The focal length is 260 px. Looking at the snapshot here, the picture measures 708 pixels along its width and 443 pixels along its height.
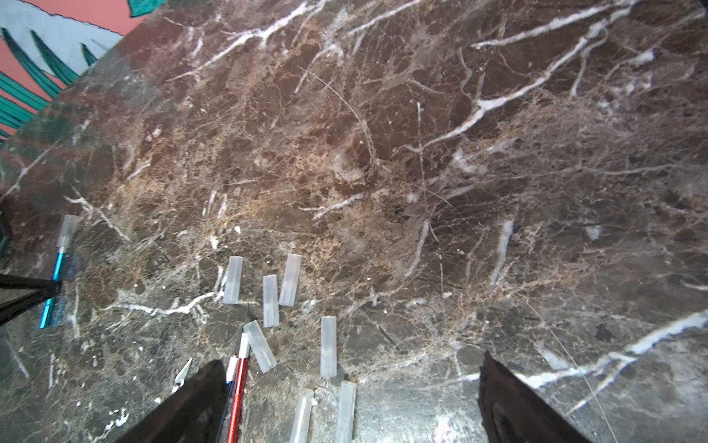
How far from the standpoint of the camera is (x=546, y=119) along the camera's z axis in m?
0.177

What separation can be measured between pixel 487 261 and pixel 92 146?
501 millimetres

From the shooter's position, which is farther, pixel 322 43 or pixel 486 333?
pixel 322 43

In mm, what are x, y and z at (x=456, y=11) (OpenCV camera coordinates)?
(81, -156, 208)

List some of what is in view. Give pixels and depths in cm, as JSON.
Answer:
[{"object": "red knife", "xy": [238, 394], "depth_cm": 22.0}]

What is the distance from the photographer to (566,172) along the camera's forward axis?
0.553 ft

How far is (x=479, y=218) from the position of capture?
0.596 ft

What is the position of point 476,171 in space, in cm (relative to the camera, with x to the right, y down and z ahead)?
(8.8, -3.4, 18.7)

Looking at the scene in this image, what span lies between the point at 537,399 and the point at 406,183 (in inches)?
5.87

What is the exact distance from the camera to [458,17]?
20.6cm

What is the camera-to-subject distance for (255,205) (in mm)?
247

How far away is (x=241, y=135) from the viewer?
0.870 feet

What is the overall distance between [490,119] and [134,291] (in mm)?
389

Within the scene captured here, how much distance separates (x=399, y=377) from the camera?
0.603 ft

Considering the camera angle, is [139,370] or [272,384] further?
[139,370]

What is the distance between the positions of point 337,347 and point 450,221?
0.412 feet

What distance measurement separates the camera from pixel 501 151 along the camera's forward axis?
0.183m

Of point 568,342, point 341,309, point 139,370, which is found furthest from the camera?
point 139,370
